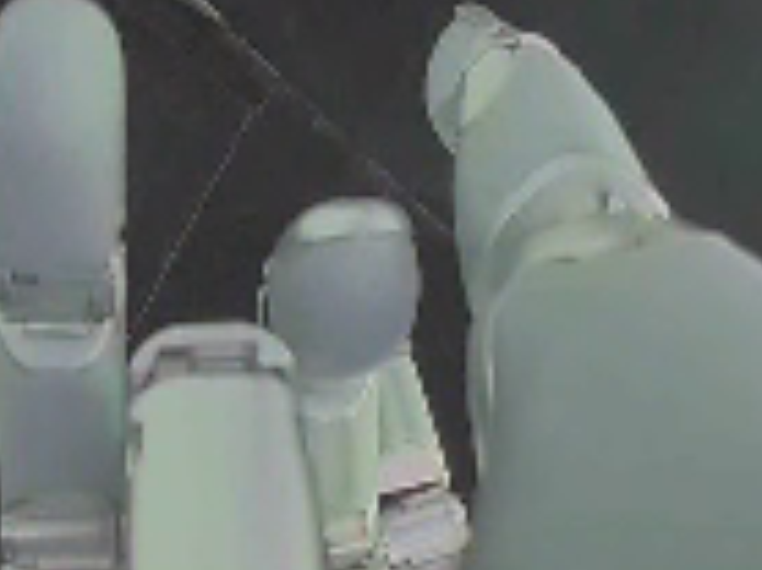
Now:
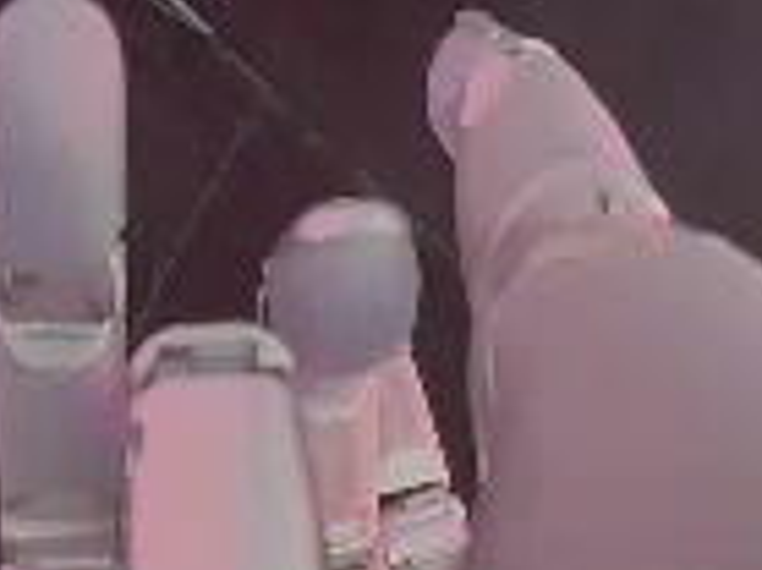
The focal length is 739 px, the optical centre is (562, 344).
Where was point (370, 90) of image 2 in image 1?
[377, 77]
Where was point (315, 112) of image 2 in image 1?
[322, 99]
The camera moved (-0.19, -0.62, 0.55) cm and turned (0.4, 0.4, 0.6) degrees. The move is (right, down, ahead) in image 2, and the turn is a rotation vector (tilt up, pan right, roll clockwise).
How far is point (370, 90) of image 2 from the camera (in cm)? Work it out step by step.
Match in image 1: (377, 77)
Lens distortion: too large to triangulate
Estimated depth ≈ 92.9 cm
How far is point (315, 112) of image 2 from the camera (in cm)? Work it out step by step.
Match in image 1: (322, 99)
Lens distortion: too large to triangulate
Estimated depth ≈ 92.2 cm
